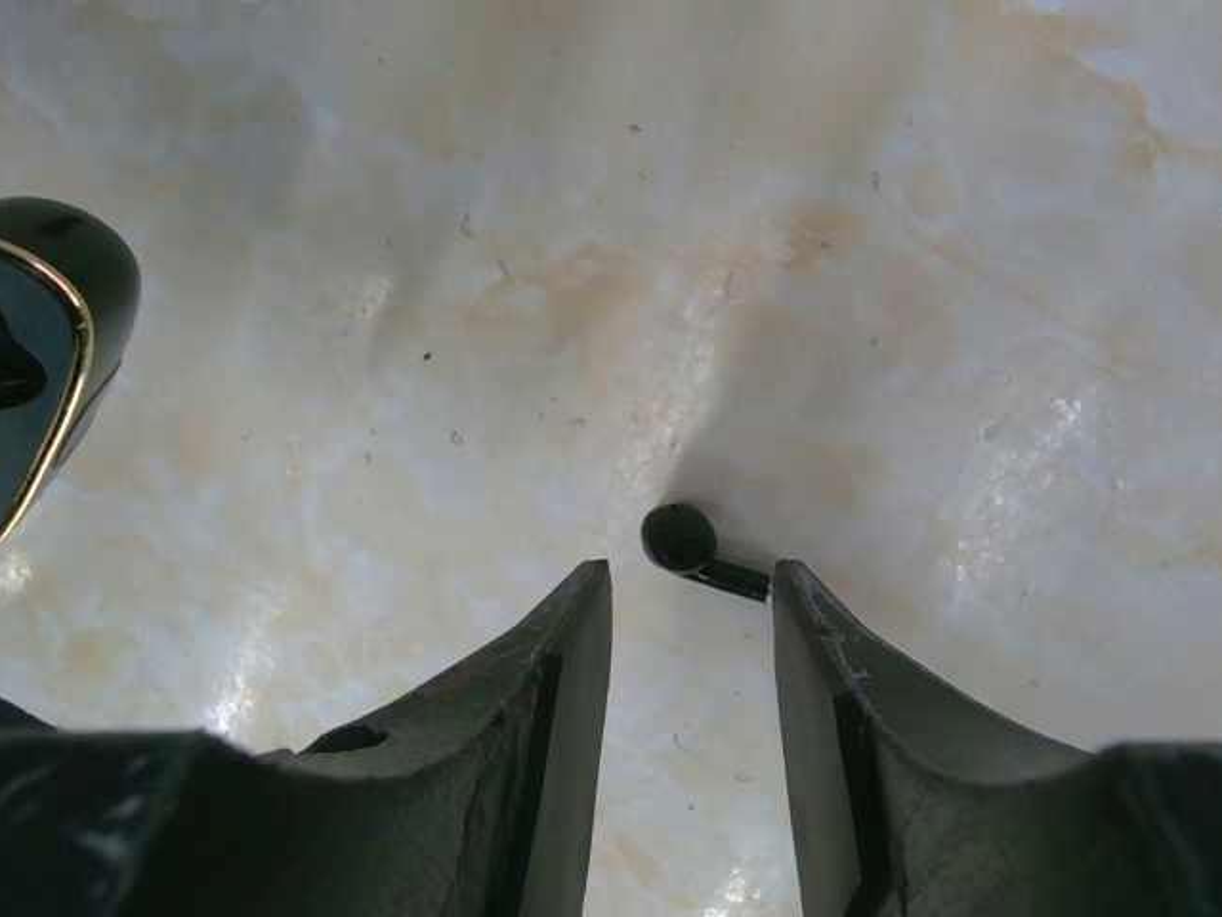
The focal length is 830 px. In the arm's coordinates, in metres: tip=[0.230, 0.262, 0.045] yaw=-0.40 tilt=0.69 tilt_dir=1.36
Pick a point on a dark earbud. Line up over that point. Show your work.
Dark earbud: pixel (680, 539)
Where the gripper would land: (714, 535)
Error right in the image ≈ -0.007 m
Error up in the image ≈ -0.001 m
Image right, in the arm's axes = (cos(yaw), sin(yaw)) = (cos(-0.40), sin(-0.40)) = (0.921, -0.389)
Image up, in the arm's axes = (-sin(yaw), cos(yaw)) = (0.389, 0.921)
Move = error right · image right + error up · image up = -0.007 · (0.921, -0.389) + (-0.001) · (0.389, 0.921) = (-0.007, 0.002) m
Goal = tip + move = (0.230, 0.262) + (-0.007, 0.002) = (0.223, 0.264) m
Distance to move = √((-0.007)² + 0.002²) = 0.007 m
Lined up to begin with (within 0.02 m)? 0.007 < 0.02, so yes
